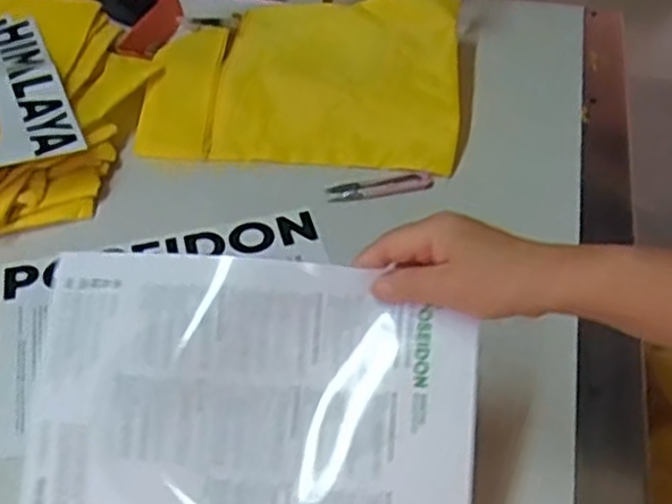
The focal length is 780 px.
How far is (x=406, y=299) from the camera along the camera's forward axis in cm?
47.9

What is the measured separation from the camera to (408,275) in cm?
47.5

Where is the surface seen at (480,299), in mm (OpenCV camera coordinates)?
(84, 28, 459)

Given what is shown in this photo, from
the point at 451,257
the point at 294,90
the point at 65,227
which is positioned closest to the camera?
the point at 451,257

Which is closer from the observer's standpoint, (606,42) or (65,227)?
(65,227)

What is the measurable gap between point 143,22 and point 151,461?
2.226ft

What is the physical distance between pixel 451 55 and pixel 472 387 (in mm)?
458

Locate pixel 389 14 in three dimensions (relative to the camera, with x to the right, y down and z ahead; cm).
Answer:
(5.9, -26.3, 88.7)

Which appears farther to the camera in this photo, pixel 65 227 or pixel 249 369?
pixel 65 227

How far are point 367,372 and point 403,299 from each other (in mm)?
50

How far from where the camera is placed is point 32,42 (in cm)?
88.1

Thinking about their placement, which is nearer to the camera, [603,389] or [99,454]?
[99,454]

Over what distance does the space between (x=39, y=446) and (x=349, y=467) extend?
204mm

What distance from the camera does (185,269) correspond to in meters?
0.501

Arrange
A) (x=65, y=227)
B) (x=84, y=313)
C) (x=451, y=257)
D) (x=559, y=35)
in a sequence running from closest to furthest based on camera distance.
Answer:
(x=451, y=257), (x=84, y=313), (x=65, y=227), (x=559, y=35)

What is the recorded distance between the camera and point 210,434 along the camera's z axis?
482 millimetres

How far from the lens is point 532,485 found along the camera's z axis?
0.536 metres

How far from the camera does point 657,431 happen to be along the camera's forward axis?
1120mm

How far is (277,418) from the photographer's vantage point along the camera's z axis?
484 mm

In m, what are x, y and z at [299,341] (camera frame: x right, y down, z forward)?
(-0.023, 0.056, 0.488)

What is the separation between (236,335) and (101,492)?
0.133m

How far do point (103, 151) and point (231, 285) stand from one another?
36.8cm

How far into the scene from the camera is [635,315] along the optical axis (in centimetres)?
42.6
